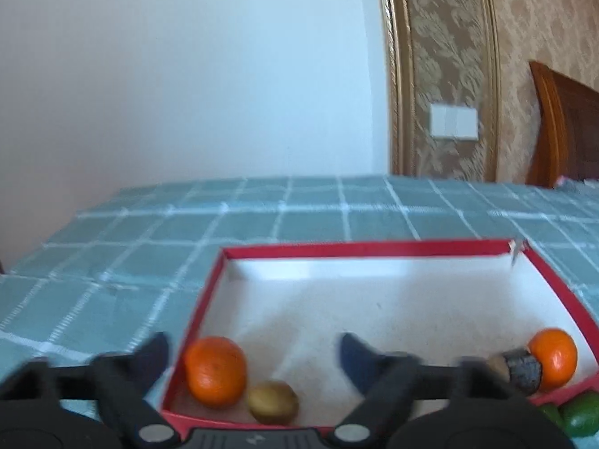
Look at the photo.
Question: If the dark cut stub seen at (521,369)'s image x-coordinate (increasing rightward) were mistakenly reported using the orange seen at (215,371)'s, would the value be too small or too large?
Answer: too small

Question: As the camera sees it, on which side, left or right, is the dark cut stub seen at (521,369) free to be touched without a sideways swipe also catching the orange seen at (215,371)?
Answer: right

